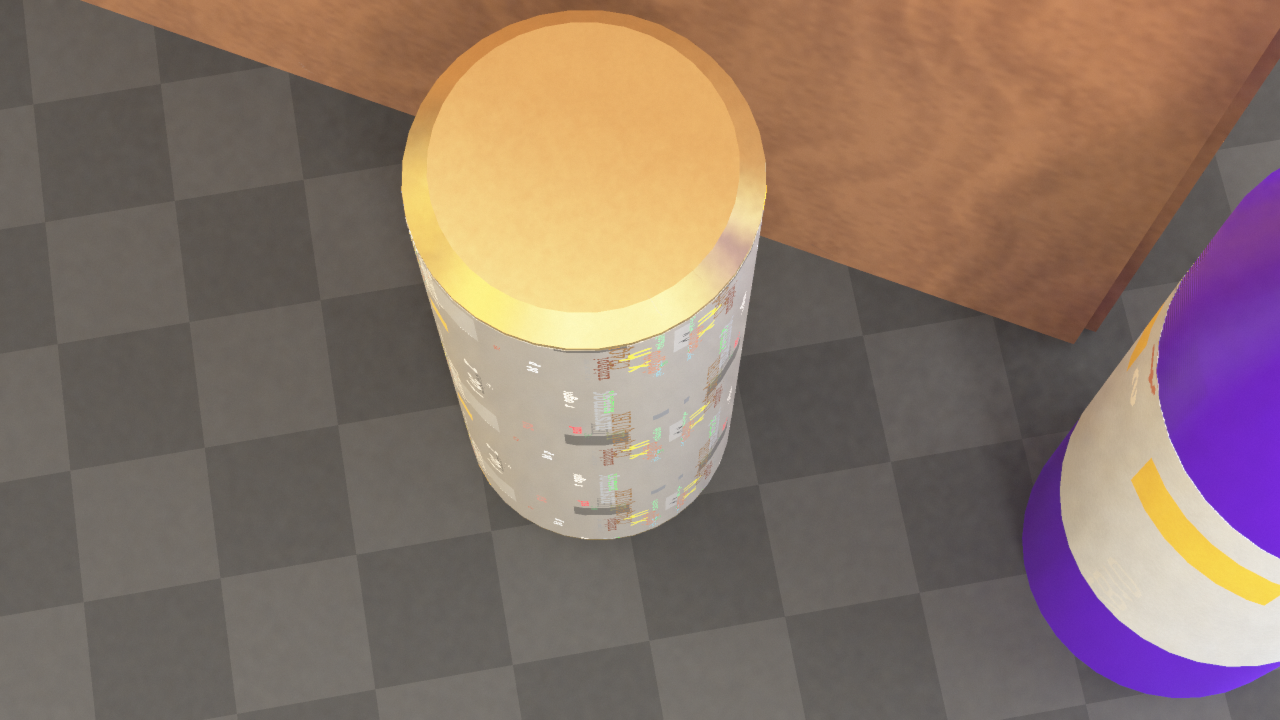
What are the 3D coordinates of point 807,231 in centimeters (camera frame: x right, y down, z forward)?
(3.4, -2.6, 43.0)

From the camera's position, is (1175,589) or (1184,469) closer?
(1184,469)

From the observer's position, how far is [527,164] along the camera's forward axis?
0.989ft

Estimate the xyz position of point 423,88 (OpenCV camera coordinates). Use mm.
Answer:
(-45, -56, 433)

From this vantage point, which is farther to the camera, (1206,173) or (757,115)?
(1206,173)

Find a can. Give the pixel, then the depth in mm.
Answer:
(589, 261), 297 mm

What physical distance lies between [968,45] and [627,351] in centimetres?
7.9

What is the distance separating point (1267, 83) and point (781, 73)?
0.14 m

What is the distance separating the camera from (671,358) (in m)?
0.31

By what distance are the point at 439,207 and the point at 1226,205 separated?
0.21 m

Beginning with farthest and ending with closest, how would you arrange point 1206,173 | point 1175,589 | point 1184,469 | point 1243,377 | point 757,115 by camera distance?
point 1206,173 > point 757,115 > point 1175,589 > point 1184,469 > point 1243,377

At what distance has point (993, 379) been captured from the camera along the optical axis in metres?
0.43

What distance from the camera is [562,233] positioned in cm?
29.8

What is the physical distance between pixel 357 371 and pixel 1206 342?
0.651 ft

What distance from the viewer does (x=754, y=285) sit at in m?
0.44

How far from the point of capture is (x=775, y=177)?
0.41m

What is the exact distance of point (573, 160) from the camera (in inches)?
11.88

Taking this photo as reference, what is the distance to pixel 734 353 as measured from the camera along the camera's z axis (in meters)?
0.35
